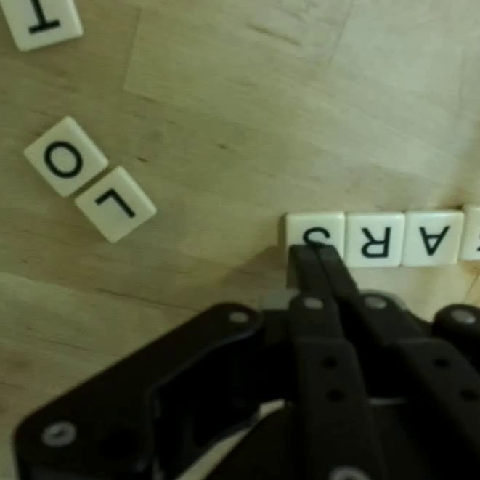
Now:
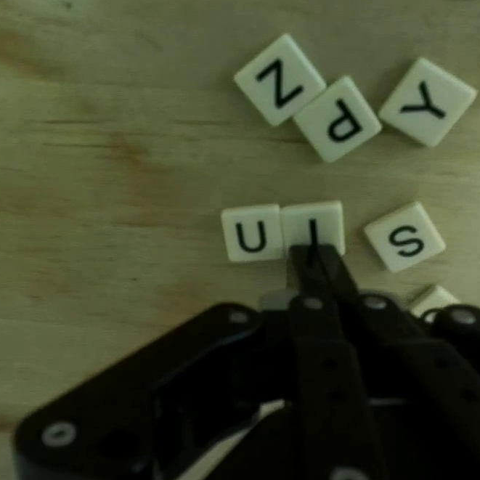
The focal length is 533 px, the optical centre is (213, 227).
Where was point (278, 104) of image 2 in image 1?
out of view
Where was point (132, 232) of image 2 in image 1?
out of view
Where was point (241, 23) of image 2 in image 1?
out of view
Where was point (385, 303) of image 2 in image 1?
on the gripper
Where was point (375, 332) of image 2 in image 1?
on the gripper
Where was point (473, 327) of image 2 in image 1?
on the gripper
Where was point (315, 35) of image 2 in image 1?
out of view
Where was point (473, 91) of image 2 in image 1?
out of view
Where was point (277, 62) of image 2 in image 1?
out of view
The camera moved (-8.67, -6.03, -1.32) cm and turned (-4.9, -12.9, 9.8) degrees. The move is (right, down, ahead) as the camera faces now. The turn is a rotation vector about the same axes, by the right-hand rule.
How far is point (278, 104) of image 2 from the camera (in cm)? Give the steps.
In image 1: out of view, so can't triangulate
Depth ~ 14.8 cm
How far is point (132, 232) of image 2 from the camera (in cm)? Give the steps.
In image 1: out of view, so can't triangulate
Depth ~ 17.9 cm
